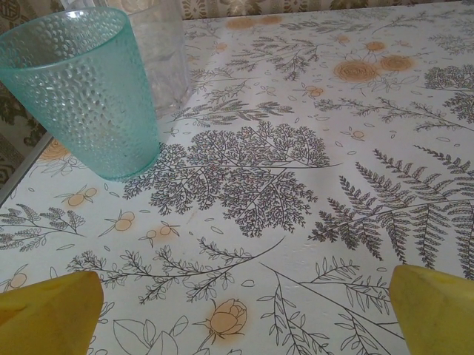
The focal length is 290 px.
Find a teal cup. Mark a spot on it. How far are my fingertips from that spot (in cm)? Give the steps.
Where the fingertips would meet: pixel (244, 283), depth: about 9.4 cm
Teal cup: pixel (82, 89), depth: about 14.7 cm
Ahead = object depth - fingertip depth = 14.7 - 9.4 = 5.3 cm
Right of the fingertips: about -8.2 cm
Down from the fingertips: about -8.0 cm
Straight-line distance = sqrt(ahead^2 + right^2 + down^2) = sqrt(5.3^2 + (-8.2)^2 + (-8.0)^2) = 12.6 cm
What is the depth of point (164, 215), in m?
0.192
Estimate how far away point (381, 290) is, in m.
0.146
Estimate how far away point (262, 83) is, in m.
0.282
